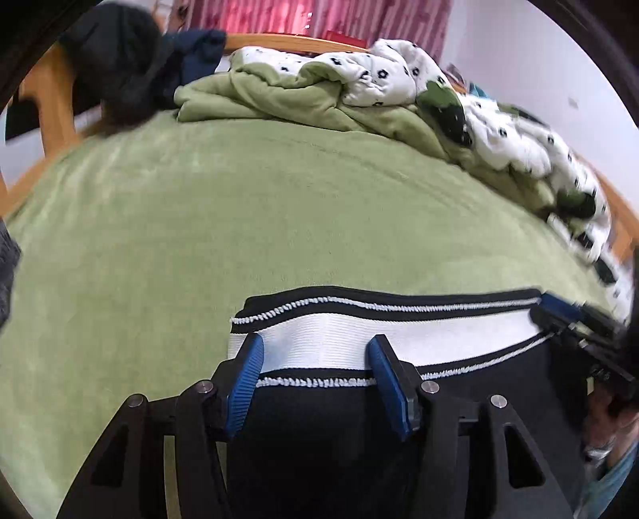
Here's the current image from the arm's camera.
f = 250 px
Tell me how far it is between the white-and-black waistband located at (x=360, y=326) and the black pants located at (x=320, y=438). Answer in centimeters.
5.4 cm
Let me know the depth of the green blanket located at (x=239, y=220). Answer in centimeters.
23.1 cm
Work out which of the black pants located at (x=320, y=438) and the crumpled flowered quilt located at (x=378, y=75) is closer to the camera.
the black pants
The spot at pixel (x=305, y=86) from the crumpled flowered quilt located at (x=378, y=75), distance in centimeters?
17.7 cm
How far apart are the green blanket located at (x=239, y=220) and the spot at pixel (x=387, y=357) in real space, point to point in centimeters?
19.5 cm
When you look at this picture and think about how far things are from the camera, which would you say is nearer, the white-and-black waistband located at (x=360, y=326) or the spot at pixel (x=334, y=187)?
the white-and-black waistband located at (x=360, y=326)
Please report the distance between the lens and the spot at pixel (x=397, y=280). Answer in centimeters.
21.5 cm
